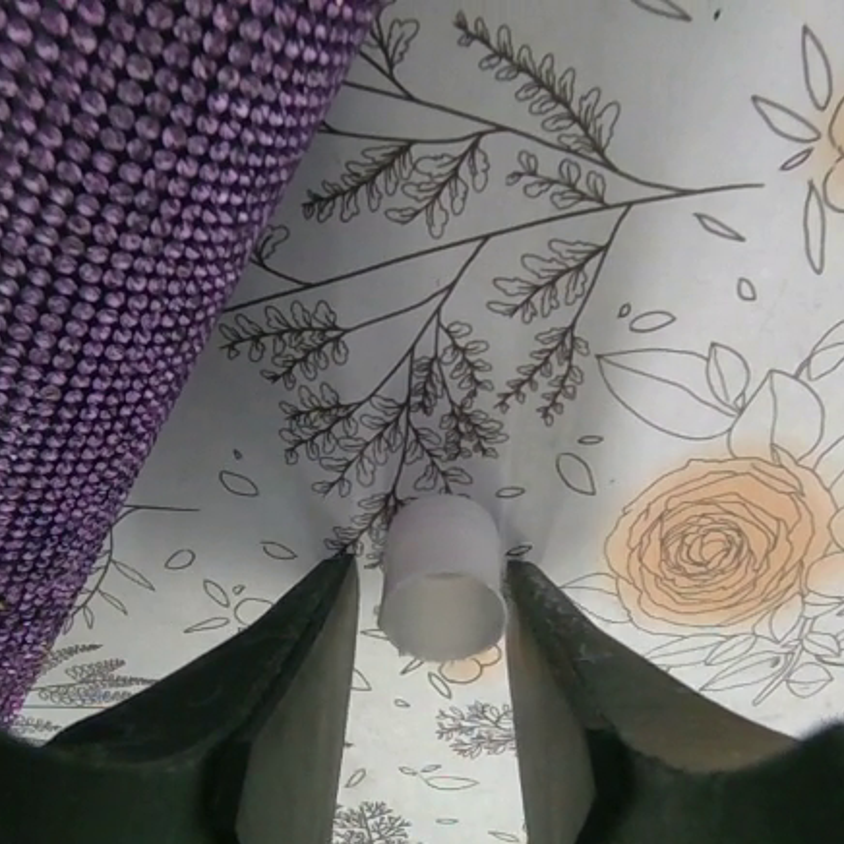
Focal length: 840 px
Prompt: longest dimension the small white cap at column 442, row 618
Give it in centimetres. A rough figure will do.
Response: The span of the small white cap at column 442, row 618 along its longest direction is 3 centimetres.

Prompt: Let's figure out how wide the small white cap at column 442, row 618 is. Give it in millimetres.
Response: The span of the small white cap at column 442, row 618 from edge to edge is 18 millimetres.

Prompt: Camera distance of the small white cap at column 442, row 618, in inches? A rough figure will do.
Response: The small white cap at column 442, row 618 appears at a camera distance of 5 inches.

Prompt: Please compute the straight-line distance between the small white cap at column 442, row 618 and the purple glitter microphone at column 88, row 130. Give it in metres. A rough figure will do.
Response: Measured in 3D, the distance from the small white cap at column 442, row 618 to the purple glitter microphone at column 88, row 130 is 0.09 metres.

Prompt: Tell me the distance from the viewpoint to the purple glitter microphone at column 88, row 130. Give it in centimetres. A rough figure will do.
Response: The depth of the purple glitter microphone at column 88, row 130 is 7 centimetres.

